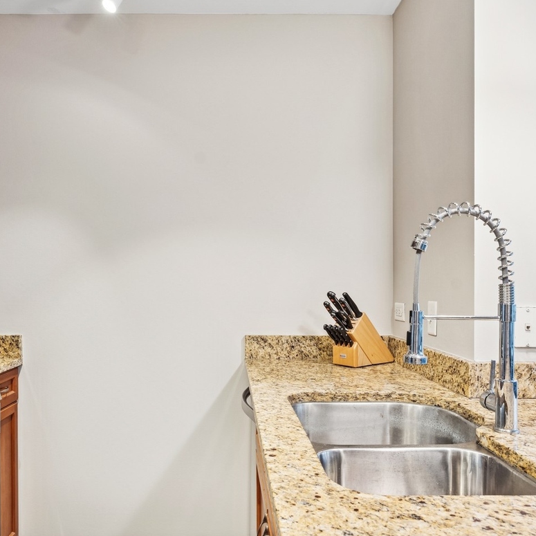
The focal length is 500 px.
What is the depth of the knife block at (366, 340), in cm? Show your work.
Edges: (332, 356), (393, 356)
Real span: about 25.6 cm
Span in the image = 393 - 332 = 61 px
Distance from the camera = focal length * real span / span in the image = 500 * 25.6 / 61 = 209.8 cm
